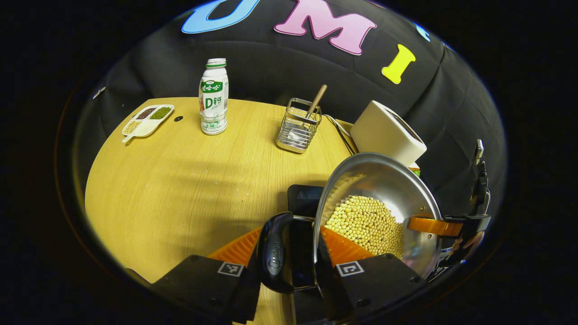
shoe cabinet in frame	No
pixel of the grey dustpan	Not in frame
